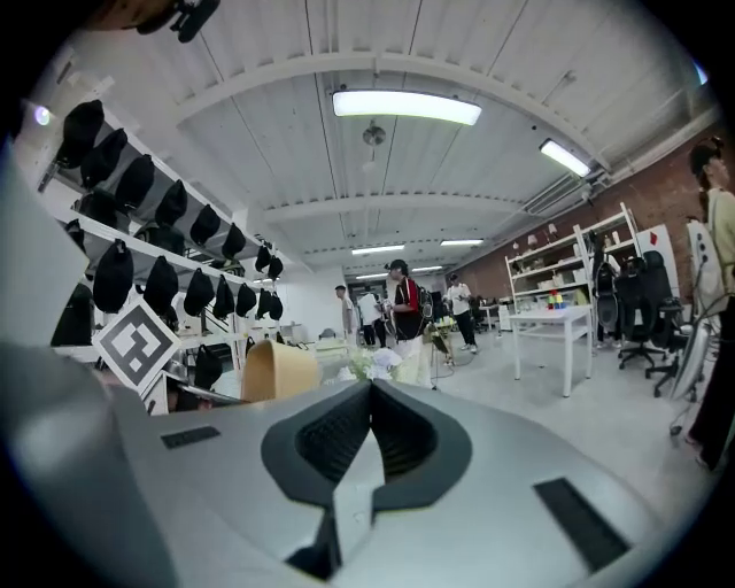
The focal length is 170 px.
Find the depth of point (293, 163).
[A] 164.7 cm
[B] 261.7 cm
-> A
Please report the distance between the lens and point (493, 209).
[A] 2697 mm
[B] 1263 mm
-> A
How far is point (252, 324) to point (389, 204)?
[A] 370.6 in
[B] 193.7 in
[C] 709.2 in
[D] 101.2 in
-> D
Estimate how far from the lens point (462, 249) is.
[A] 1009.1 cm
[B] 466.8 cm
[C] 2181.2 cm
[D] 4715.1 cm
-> B
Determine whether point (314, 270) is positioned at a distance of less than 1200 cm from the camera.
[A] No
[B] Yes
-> B
